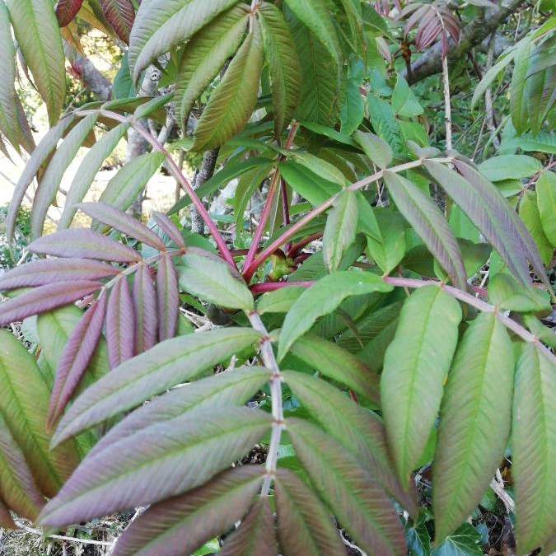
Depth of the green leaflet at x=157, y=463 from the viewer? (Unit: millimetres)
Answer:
about 349 mm
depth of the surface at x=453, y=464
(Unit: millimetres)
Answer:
about 400 mm
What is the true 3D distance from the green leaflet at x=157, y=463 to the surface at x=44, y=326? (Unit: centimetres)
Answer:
about 14.4 cm
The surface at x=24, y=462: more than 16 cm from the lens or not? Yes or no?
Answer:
yes
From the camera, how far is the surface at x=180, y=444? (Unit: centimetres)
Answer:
about 35.5 cm
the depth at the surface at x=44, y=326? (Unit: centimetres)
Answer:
about 45.6 cm
